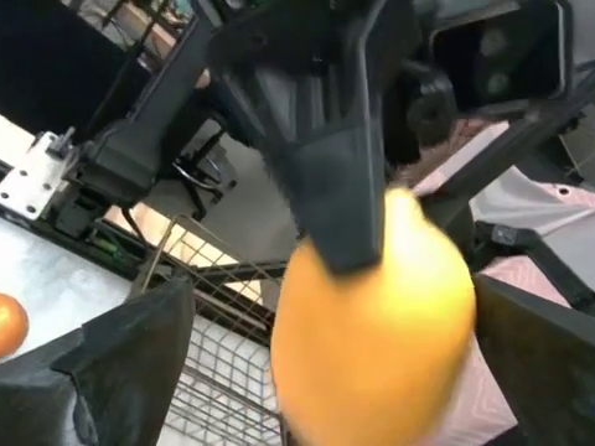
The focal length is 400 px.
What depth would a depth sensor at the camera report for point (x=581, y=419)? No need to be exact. 69 millimeters
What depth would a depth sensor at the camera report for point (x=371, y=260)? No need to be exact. 98 millimeters
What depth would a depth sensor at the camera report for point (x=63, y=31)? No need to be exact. 1417 millimeters
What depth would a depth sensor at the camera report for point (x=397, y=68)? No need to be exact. 126 millimeters
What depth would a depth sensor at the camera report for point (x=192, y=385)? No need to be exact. 493 millimeters
